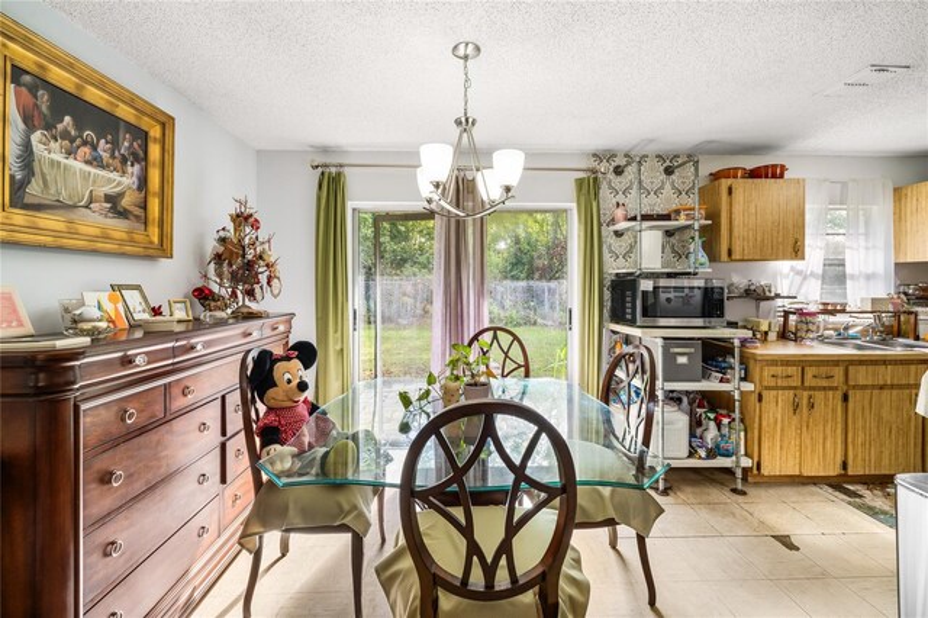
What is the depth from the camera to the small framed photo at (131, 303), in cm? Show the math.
Opposite edges: (114, 283), (136, 324)
True span across the view ≈ 22.3 cm
Span in pixels = √((136 - 114)² + (324 - 283)²) = 47 px
Focal length ≈ 430 px
Depth = focal length × true span / span in pixels = 430 × 22.3 / 47 = 204.0 cm
